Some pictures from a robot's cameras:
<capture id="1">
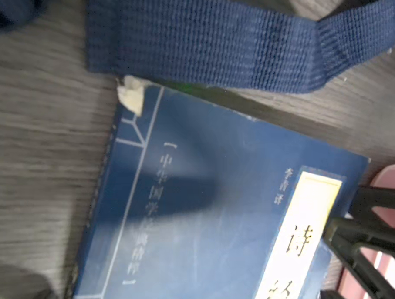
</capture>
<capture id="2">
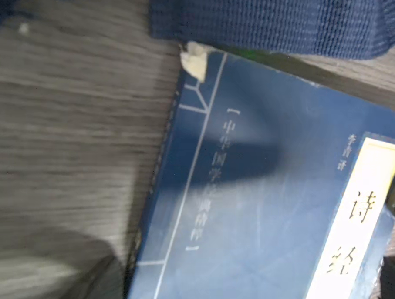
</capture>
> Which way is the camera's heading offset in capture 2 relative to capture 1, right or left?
Left.
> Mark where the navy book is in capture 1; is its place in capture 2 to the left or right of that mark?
Right.
